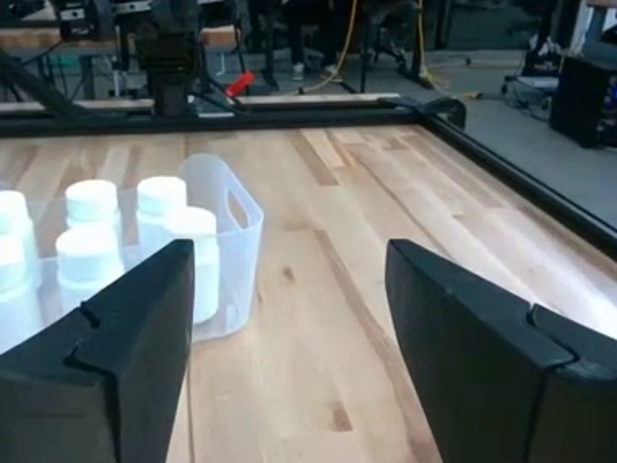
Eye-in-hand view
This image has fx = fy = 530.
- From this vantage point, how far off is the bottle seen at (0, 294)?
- 0.282 metres.
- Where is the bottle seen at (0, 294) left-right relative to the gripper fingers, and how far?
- 0.145 metres left.
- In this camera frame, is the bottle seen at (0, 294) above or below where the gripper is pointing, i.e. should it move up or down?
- Down.
